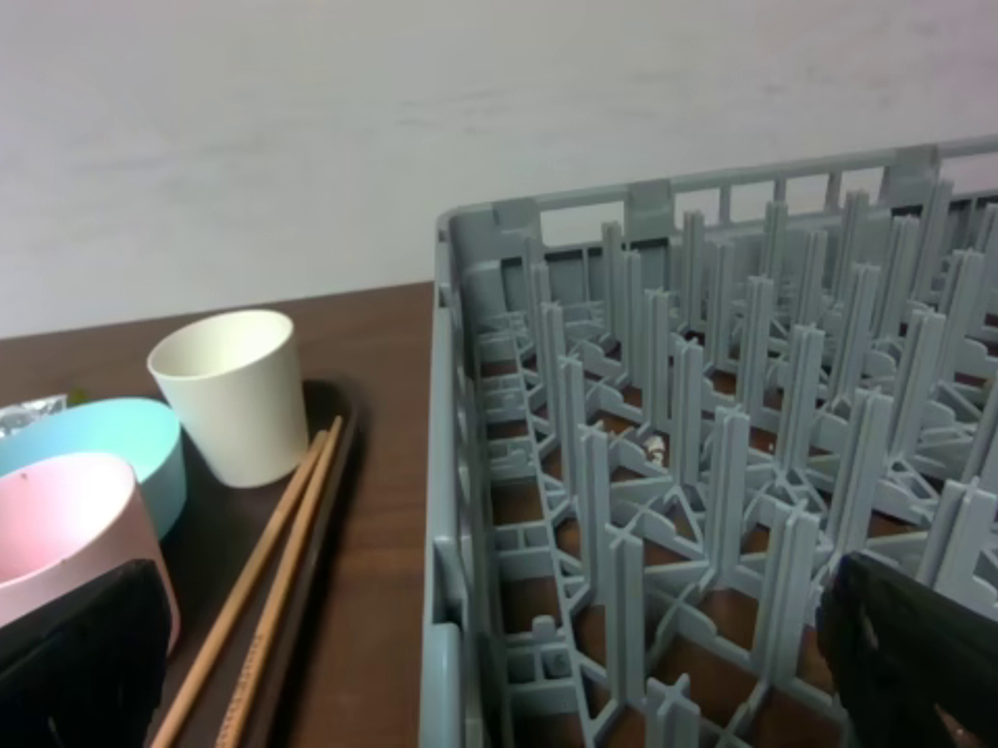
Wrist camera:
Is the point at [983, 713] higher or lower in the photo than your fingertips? lower
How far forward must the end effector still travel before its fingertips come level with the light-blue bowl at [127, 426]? 265 millimetres
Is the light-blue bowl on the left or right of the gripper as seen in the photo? left
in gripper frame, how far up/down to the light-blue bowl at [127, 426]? down: 119 millimetres
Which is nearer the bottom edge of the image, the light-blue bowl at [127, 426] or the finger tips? the finger tips
